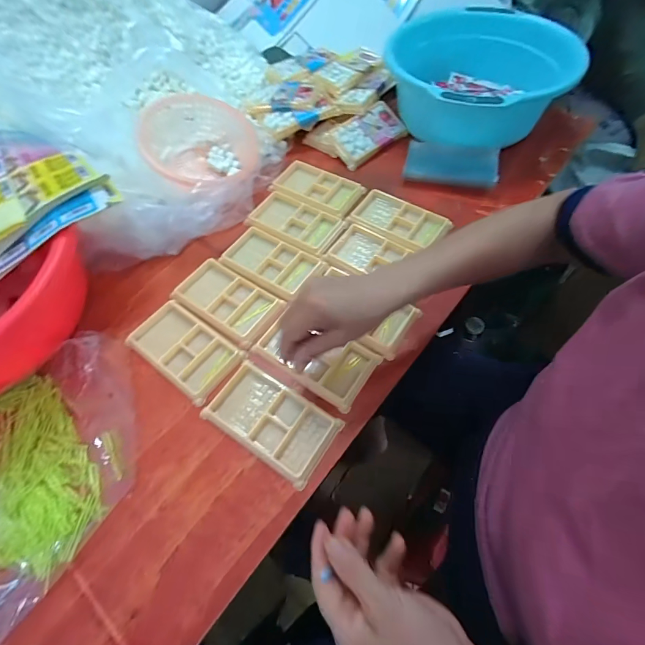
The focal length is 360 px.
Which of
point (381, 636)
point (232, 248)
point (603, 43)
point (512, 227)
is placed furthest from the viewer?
point (603, 43)

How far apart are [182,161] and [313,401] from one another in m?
0.444

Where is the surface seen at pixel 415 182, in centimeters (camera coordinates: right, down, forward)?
(14.6, -22.1, 57.1)

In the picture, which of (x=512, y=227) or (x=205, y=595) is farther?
(x=512, y=227)

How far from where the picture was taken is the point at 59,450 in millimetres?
386

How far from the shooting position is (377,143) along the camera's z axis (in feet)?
2.008

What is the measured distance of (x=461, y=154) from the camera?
0.578m

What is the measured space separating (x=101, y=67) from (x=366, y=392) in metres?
0.728

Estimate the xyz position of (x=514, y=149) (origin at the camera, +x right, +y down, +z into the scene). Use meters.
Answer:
(0.312, -0.281, 0.587)

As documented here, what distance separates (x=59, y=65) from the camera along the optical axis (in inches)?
24.33

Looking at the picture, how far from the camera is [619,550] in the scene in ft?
0.680

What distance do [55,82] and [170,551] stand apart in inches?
29.00

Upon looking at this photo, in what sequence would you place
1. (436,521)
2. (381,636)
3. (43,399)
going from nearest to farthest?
(381,636), (43,399), (436,521)

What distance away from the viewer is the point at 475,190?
1.817 feet

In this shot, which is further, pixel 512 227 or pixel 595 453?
pixel 512 227

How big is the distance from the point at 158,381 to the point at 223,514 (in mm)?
166

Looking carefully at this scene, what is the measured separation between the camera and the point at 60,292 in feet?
1.311

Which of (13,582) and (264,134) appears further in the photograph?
(264,134)

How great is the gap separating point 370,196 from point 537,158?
28.2cm

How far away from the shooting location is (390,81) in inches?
24.79

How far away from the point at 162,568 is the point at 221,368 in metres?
0.197

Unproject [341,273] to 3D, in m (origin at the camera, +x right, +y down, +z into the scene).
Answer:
(0.026, -0.067, 0.488)

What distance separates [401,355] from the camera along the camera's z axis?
1.410 feet
